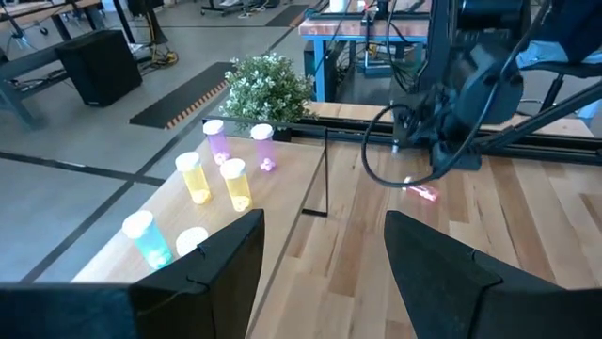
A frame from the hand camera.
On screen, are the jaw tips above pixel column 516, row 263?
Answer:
yes
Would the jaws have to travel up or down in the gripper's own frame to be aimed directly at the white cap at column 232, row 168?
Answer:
down
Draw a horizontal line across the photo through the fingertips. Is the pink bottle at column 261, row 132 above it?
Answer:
yes
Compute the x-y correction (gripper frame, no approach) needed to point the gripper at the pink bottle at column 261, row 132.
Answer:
62 mm to the left and 28 mm down
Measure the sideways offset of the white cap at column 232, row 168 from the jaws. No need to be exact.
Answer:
86 mm to the left
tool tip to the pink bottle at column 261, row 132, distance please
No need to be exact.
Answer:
286 mm
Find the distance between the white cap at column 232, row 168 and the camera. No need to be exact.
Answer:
325 mm
